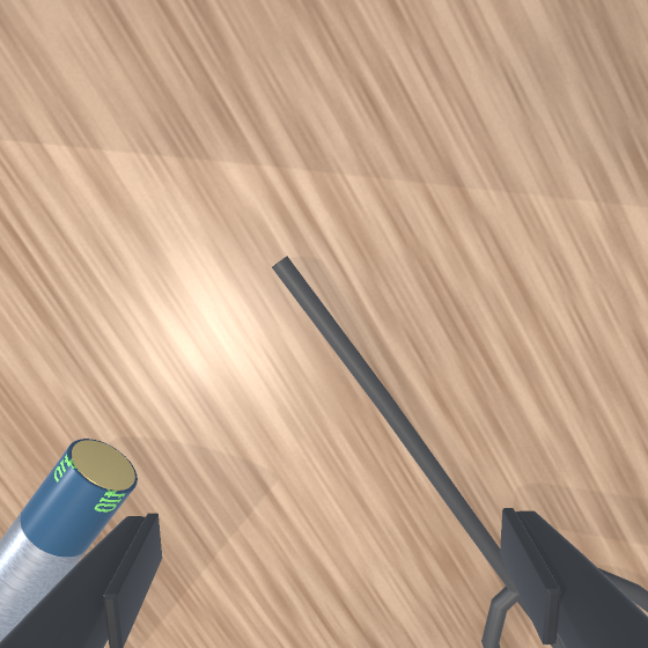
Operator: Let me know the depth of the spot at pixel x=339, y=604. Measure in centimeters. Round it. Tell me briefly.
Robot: 16 cm or so.
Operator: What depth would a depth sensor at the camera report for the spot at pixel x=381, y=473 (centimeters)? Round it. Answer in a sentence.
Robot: I'd say 15 cm.
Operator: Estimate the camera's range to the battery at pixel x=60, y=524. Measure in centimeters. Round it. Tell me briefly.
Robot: Maybe 13 cm.
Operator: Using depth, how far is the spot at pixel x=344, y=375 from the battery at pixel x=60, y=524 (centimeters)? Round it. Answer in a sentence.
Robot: My estimate is 7 cm.
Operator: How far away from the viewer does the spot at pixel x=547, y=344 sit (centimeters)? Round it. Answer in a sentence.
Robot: I'd estimate 14 cm.
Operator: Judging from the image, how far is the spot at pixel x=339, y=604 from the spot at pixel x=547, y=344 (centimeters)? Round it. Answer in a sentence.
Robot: My estimate is 9 cm.
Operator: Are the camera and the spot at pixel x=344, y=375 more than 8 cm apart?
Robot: Yes
